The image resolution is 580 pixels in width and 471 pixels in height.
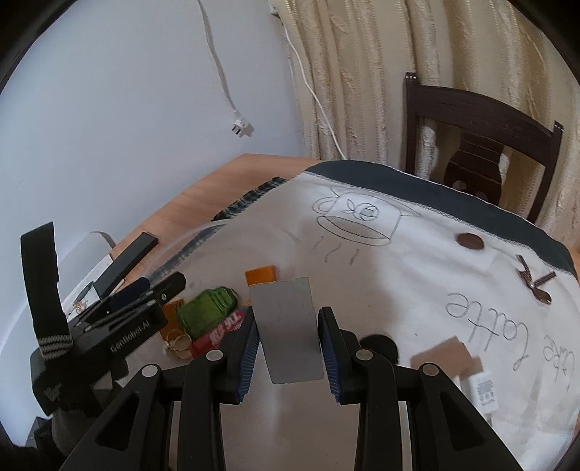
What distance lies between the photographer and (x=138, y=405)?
0.044 metres

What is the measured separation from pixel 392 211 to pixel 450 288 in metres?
0.148

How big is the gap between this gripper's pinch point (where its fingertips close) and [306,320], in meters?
0.026

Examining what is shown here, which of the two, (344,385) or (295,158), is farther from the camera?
(295,158)

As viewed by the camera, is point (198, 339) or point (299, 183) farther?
point (299, 183)

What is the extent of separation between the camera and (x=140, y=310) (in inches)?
4.66

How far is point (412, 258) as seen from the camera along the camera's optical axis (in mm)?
243

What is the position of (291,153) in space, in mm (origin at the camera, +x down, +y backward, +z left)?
(-387, -792, 3)

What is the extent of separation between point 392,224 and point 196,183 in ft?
1.585

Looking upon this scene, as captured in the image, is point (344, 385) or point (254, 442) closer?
point (344, 385)

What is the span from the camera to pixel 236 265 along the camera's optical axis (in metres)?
0.286

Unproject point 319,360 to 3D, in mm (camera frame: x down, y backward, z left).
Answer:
(55, -107, -14)

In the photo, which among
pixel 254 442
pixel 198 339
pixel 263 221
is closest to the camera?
pixel 254 442

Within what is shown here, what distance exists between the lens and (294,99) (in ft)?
2.238

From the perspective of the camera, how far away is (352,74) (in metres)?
0.449

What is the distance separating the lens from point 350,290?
9.13 inches

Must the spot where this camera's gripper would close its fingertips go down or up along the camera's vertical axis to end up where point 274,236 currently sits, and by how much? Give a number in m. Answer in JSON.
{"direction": "up", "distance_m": 0.063}

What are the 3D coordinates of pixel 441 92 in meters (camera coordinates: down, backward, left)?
(-0.360, -0.313, -0.332)

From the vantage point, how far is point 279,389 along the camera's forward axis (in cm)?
17.0

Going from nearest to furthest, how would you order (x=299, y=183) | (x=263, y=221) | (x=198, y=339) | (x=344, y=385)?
(x=344, y=385)
(x=198, y=339)
(x=263, y=221)
(x=299, y=183)

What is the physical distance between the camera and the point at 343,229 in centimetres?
30.0

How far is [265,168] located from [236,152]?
19.0cm

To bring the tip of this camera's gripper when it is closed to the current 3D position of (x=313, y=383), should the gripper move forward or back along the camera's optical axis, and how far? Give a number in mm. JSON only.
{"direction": "forward", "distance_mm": 40}

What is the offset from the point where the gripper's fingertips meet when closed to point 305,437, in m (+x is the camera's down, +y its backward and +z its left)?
(0.111, -0.006, -0.010)

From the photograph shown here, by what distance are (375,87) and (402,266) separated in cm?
47.8

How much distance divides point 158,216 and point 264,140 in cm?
42.9

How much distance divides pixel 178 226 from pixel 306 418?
38.8 cm
